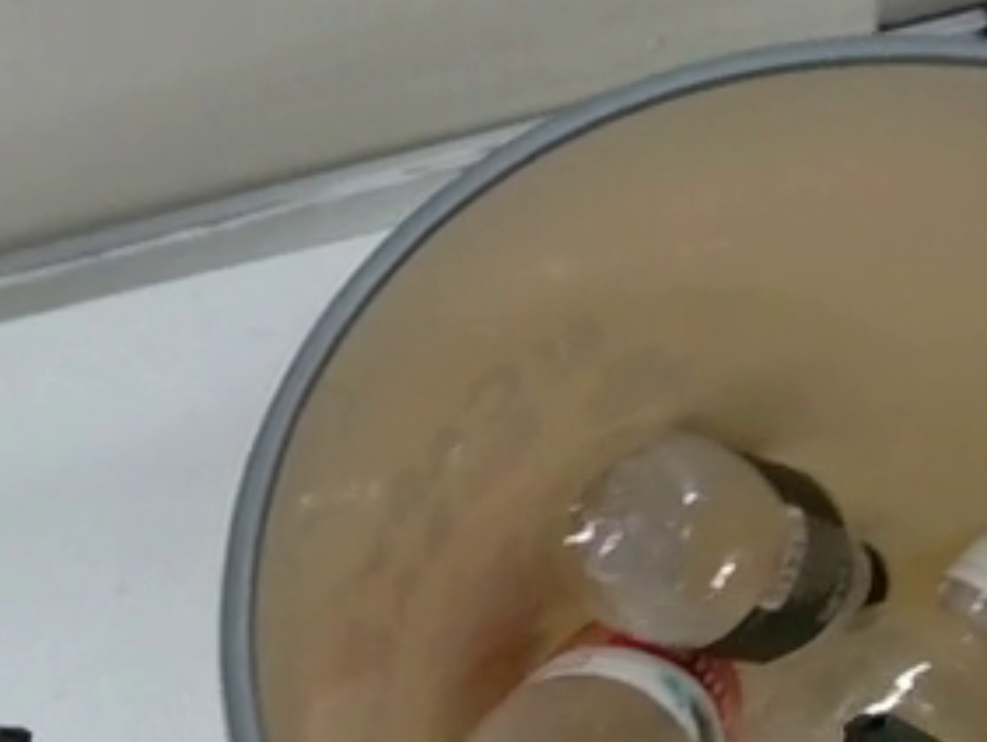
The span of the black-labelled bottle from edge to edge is two inches.
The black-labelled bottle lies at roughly fifteen inches from the camera.
